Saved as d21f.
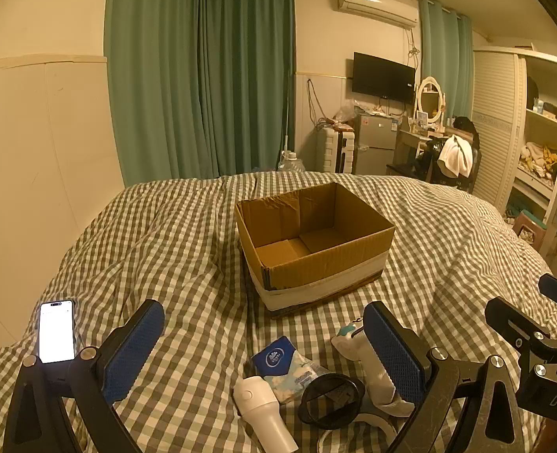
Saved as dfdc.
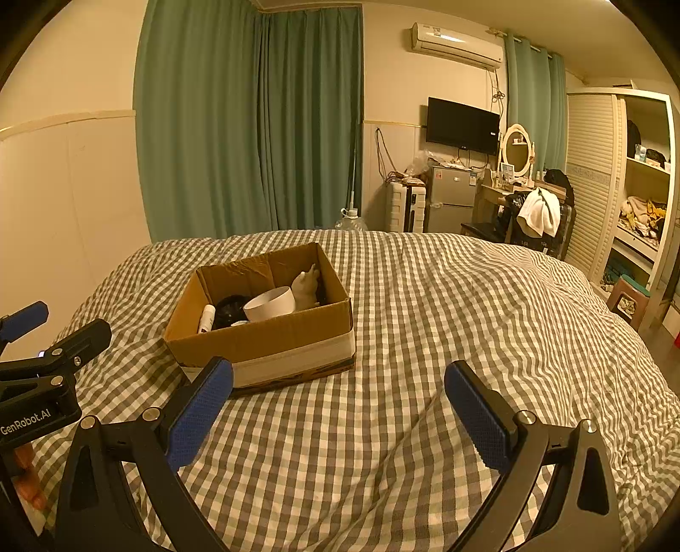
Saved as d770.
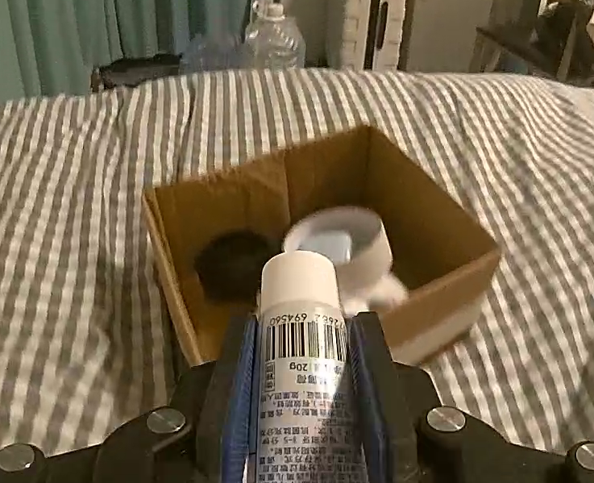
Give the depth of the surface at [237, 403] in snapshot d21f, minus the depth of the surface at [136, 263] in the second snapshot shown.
-12.8 inches

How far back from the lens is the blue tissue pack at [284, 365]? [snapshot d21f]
9.3 inches

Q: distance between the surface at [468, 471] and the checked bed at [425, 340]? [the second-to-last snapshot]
8.4 inches

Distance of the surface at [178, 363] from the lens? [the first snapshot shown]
8.0 inches

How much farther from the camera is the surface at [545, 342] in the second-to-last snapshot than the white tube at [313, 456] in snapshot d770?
7.0 inches

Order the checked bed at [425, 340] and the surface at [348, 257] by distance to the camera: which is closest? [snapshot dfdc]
the checked bed at [425, 340]

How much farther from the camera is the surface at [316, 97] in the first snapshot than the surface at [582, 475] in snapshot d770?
80.3 inches

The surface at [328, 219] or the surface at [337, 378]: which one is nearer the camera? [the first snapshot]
the surface at [337, 378]

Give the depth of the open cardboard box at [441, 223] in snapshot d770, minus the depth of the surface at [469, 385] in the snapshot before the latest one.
11.5 inches

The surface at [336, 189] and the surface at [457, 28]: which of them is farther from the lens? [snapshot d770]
the surface at [457, 28]

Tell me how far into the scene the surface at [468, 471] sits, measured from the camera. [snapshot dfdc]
5.7 inches

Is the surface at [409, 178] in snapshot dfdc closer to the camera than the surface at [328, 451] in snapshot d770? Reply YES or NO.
NO

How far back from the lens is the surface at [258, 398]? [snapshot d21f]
7.8 inches

